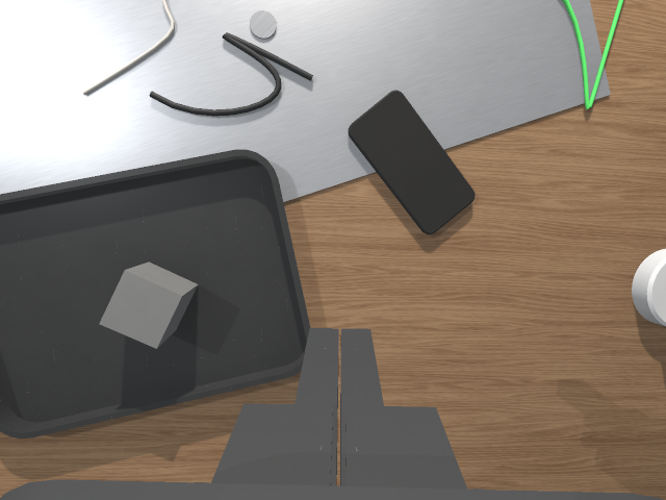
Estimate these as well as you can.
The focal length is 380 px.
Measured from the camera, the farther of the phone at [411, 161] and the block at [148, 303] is the phone.
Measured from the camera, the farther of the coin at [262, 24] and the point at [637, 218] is the point at [637, 218].
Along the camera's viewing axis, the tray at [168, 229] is 37 cm out.
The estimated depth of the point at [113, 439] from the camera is 40 cm.
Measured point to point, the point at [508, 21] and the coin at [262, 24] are 25 cm apart.
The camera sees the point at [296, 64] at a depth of 37 cm.
